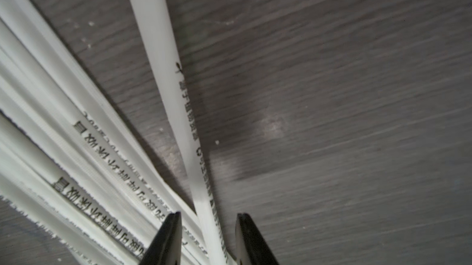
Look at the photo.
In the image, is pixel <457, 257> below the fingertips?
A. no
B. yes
B.
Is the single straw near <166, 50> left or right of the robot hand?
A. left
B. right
A.
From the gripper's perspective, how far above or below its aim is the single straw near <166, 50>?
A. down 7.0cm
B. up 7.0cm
B.
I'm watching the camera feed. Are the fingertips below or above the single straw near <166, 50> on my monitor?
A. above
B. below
B.
